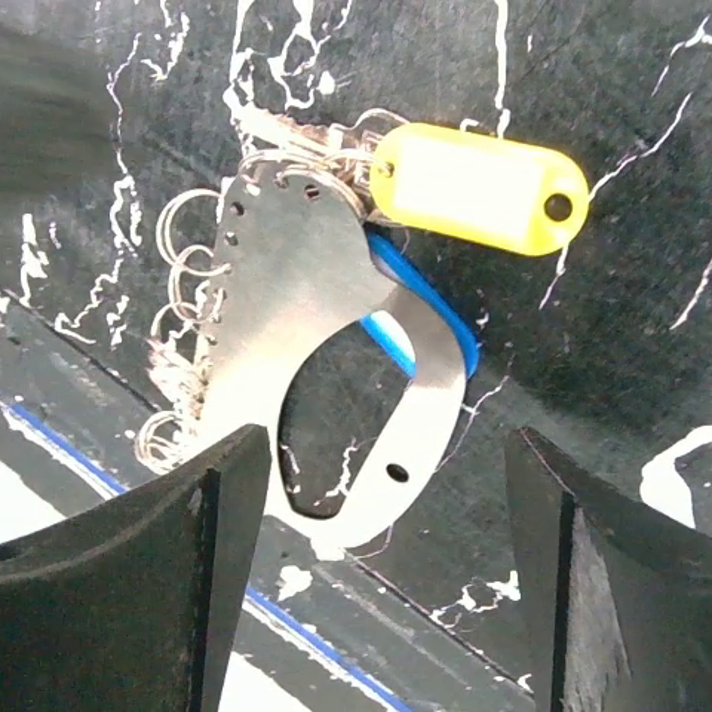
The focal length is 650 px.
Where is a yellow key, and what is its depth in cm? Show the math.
Pixel: (491, 192)
Endpoints: (374, 163), (584, 213)
Size in pixels = √((584 - 374)² + (213 - 163)²) = 216 px
Real size ≈ 4.8 cm
Distance from the camera = focal length × real size / size in pixels = 650 × 4.8 / 216 = 14.4 cm
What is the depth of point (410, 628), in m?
0.245
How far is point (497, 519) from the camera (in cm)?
19.4
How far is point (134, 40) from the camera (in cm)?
16.5
